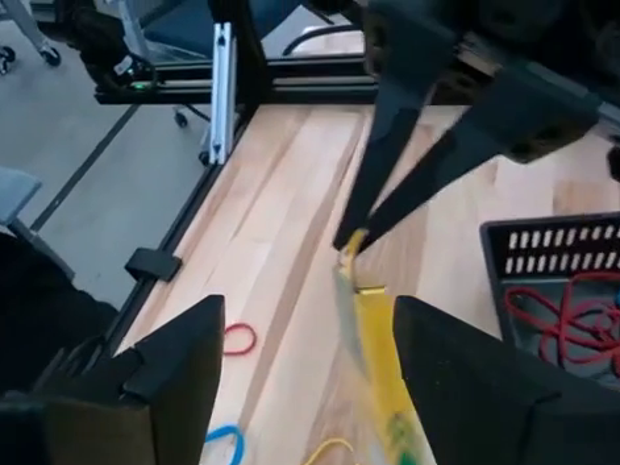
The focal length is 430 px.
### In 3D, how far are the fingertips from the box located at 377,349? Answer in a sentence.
Measured from the fingertips, the box located at 377,349 is 2.9 cm away.

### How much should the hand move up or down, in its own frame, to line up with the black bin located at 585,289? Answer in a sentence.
The up/down offset of the black bin located at 585,289 from the tool axis, in the end effector's frame, is 7.9 cm down.

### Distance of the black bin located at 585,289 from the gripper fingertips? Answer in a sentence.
The black bin located at 585,289 lies roughly 27.6 cm from the fingertips.

